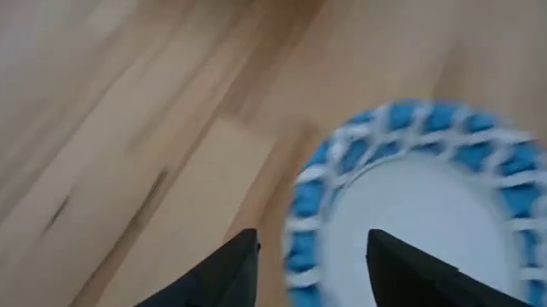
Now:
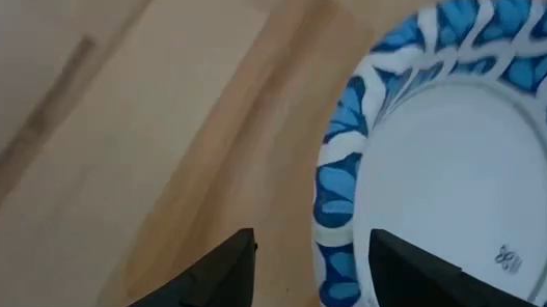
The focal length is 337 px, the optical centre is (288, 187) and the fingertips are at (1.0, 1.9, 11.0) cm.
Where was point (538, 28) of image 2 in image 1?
[468, 125]
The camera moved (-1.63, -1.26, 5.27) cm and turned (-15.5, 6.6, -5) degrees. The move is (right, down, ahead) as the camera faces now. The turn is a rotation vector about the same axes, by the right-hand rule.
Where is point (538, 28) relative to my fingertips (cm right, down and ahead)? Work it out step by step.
Same point in image 1: (468, 125)
Lens distortion: small
Corrected for the turn = (468, 125) rotated by (15.5, -6.6, 5) degrees = (442, 45)
Parallax in x = 442 - 538 = -96 px
Pixels from centre = 442 - 288 = 154 px
Depth = (focal length * move right - pixels from centre * move ahead) / parallax = (337 * (-1.63) - 154 * 5.27) / (-96) = (-549.31 - 811.58) / (-96) = -1360.89 / (-96) = 14.2 cm
Right of the camera: about 10.7 cm
Down from the camera: about -6.8 cm
From the fingertips = (right, down, depth) - fingertips = (10.7, -6.8, 14.2) - (1.0, 1.9, 11.0) = (9.7, -8.7, 3.2) cm
Between the fingers? no
